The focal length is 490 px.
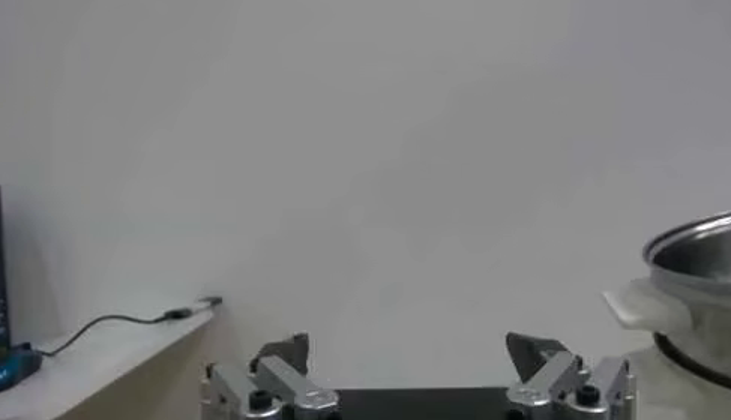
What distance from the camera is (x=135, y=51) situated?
76.1 cm

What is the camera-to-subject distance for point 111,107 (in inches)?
30.39

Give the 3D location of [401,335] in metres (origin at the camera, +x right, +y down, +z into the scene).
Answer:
(0.054, 0.185, 0.721)

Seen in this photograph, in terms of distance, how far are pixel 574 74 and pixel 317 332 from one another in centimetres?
51.6

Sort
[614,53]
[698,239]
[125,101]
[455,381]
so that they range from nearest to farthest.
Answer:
[698,239], [614,53], [455,381], [125,101]

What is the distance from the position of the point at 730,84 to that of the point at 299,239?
619 millimetres

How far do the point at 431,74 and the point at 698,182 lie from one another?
388 millimetres

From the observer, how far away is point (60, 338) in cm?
79.5

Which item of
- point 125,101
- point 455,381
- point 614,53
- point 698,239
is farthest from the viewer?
point 125,101

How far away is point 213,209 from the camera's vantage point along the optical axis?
0.76 meters

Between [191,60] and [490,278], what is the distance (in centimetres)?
54.3

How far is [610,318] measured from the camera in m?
0.67

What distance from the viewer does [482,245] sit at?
694 millimetres

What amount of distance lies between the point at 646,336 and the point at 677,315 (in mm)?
381

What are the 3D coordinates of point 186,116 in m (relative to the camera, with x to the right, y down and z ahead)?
(-0.268, -0.140, 0.753)

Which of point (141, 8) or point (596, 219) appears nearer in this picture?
point (596, 219)

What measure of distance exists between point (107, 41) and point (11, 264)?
1.297 ft

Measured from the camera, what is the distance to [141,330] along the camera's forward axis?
0.67 m

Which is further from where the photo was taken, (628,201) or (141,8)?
(141,8)

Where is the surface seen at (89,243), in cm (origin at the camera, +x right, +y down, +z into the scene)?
(-43.7, 5.4, 79.1)

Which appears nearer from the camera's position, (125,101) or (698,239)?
(698,239)

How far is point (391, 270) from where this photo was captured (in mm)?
717

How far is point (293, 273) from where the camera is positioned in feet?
2.43
